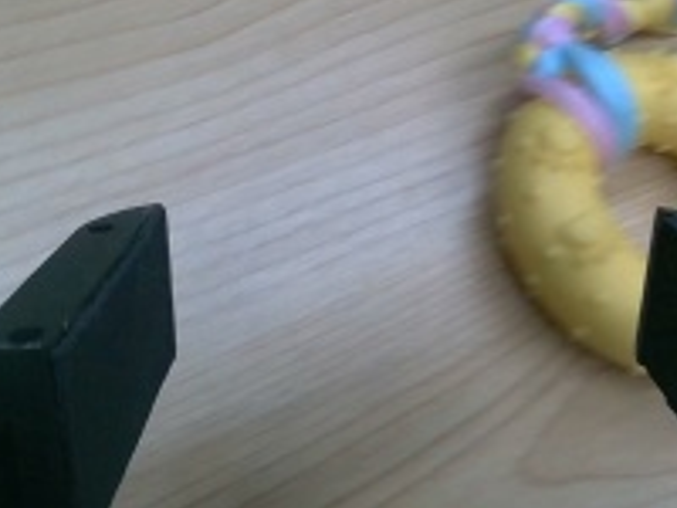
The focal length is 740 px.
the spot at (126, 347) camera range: 3 in
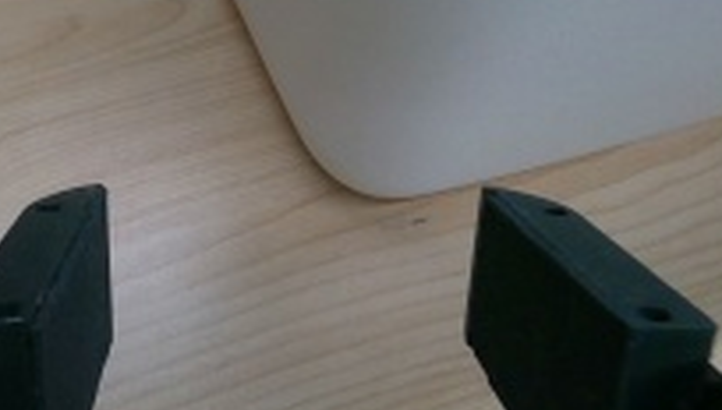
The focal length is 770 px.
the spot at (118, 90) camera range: 10 in
